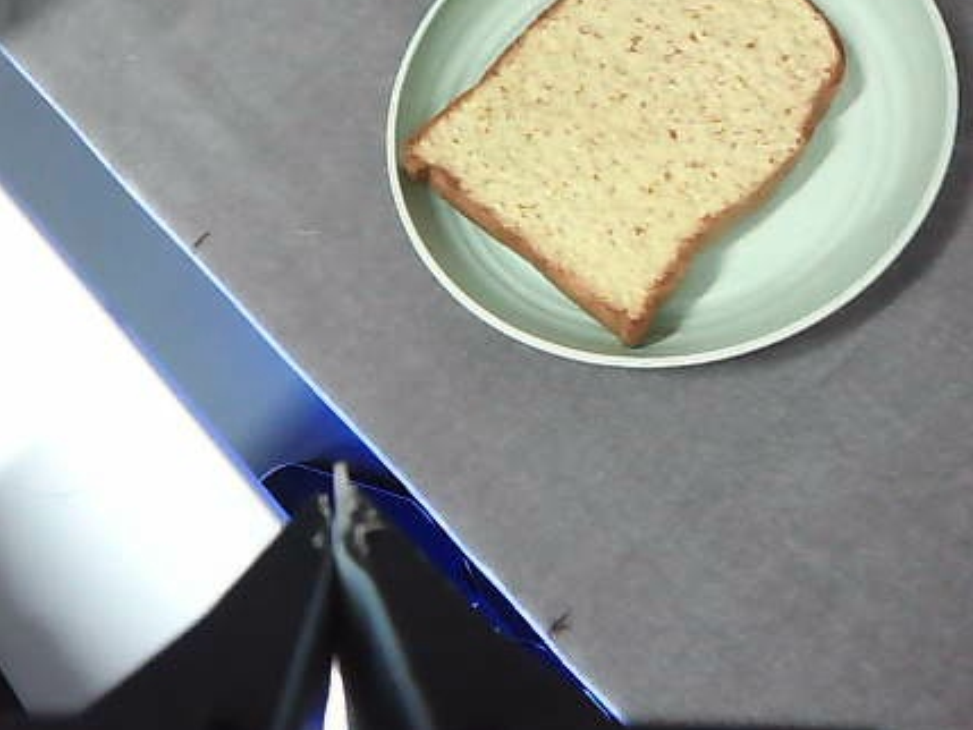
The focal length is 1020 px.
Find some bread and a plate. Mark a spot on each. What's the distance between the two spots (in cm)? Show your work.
Bread: at (647, 112), depth ~ 38.5 cm
Plate: at (858, 191), depth ~ 36.2 cm
Offset across the image ~ 7.5 cm
Depth offset = 38.5 - 36.2 = 2.3 cm
Distance = sqrt(offset across the image**2 + depth offset**2) = sqrt(7.5**2 + 2.3**2) = 7.8 cm
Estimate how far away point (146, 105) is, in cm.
48.1
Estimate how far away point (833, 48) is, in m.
0.365
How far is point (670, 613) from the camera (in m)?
0.348
